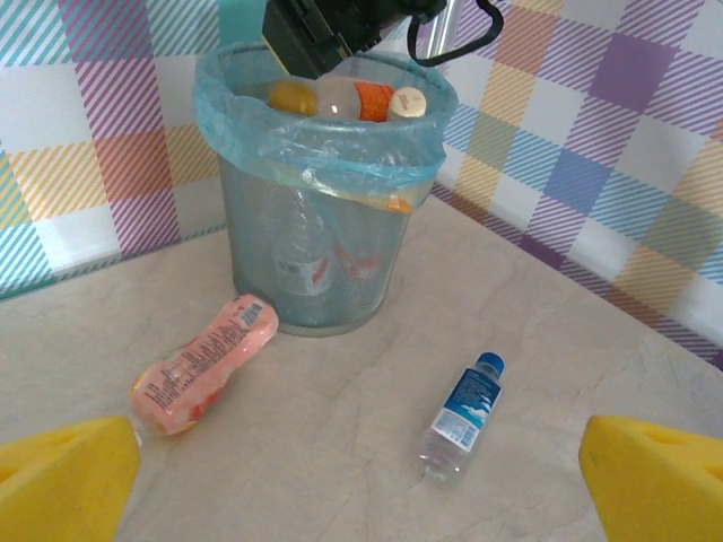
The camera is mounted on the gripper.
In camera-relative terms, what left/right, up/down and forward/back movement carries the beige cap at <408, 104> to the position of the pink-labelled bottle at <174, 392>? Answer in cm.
left 21.2, down 25.8 and forward 1.1

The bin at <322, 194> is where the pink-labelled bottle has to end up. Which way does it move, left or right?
right

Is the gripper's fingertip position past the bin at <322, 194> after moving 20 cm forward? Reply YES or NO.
NO

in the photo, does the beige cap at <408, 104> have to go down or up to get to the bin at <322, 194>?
down

